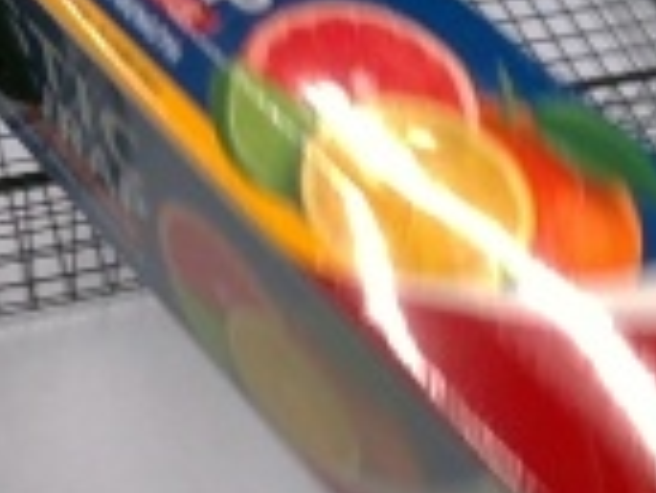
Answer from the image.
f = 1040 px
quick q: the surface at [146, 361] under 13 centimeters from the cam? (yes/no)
No

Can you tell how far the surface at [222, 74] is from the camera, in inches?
Depth: 5.8 inches.

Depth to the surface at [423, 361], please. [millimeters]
About 132 millimeters from the camera.

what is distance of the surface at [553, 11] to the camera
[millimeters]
About 454 millimeters.

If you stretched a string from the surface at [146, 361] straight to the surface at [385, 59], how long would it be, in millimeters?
Just about 205 millimeters.

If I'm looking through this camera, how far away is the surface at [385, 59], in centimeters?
I'd say 15.1 centimeters.

